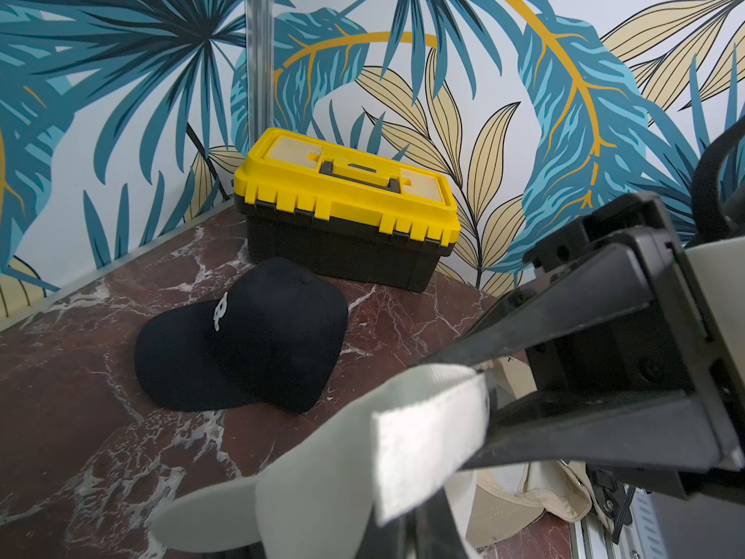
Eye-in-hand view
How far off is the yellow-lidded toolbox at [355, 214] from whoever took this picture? It's 491 millimeters away.
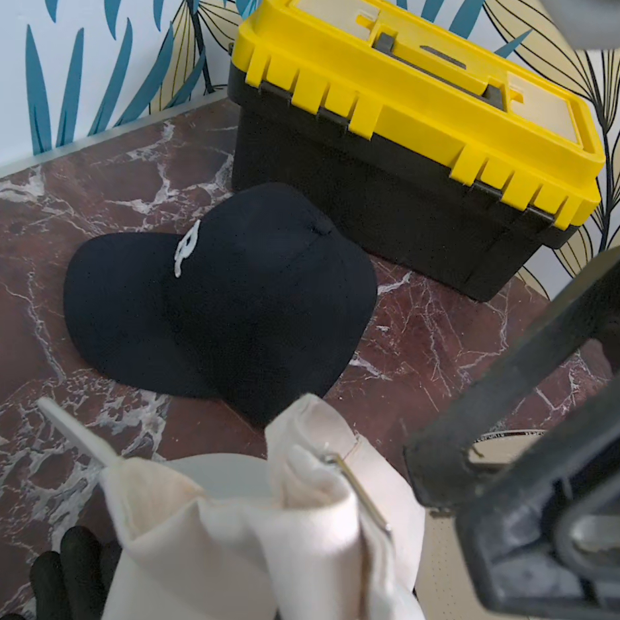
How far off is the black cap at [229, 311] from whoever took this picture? It's 314 millimeters away.
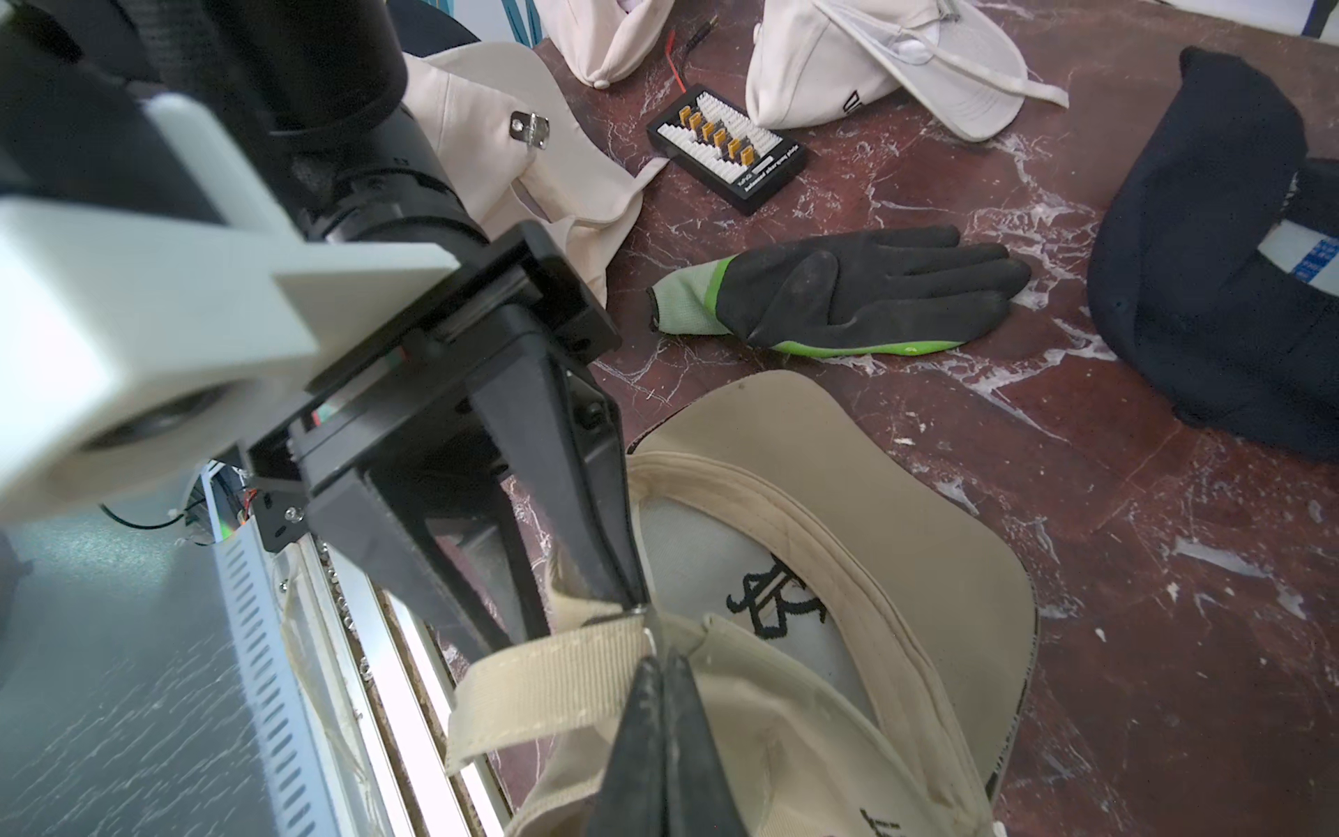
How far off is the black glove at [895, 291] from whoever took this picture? It's 313 millimeters away.
